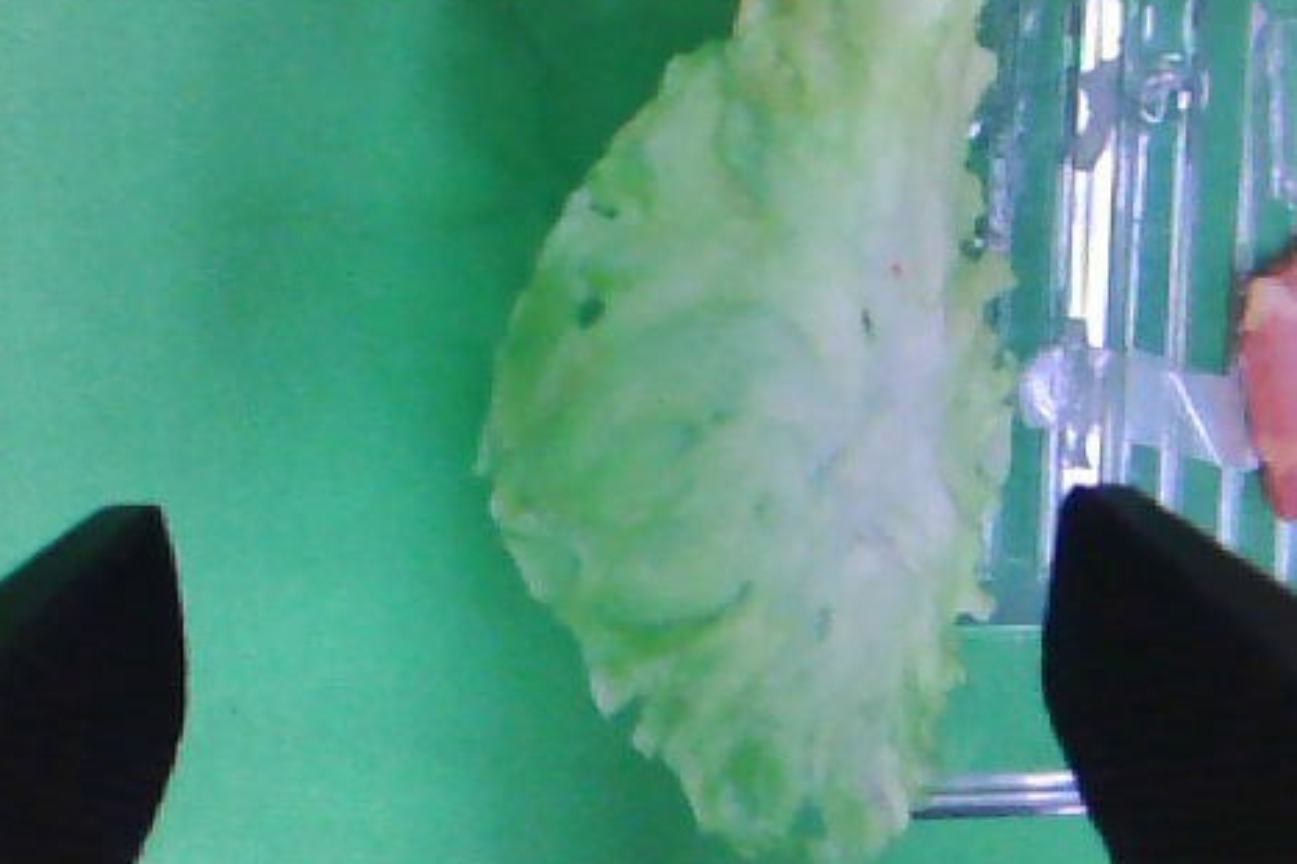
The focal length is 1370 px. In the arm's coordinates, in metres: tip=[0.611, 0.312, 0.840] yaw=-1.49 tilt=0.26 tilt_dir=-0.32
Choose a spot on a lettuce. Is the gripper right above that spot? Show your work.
Lettuce: at (745, 451)
Spot straight below the gripper: (569, 470)
Error right in the image ~ 0.022 m
Error up in the image ~ 0.000 m
Image right, in the arm's axes = (cos(yaw), sin(yaw)) = (cos(-1.49), sin(-1.49)) = (0.081, -0.997)
Image up, in the arm's axes = (-sin(yaw), cos(yaw)) = (0.997, 0.081)
Move = error right * image right + error up * image up = 0.022 * (0.081, -0.997) + 0.000 * (0.997, 0.081) = (0.002, -0.022) m
Target = tip + move = (0.611, 0.312) + (0.002, -0.022) = (0.613, 0.290) m
Length of the move = sqrt(0.002**2 + (-0.022)**2) = 0.022 m
Lined up (within 0.02 m)? 0.022 >= 0.02, so no
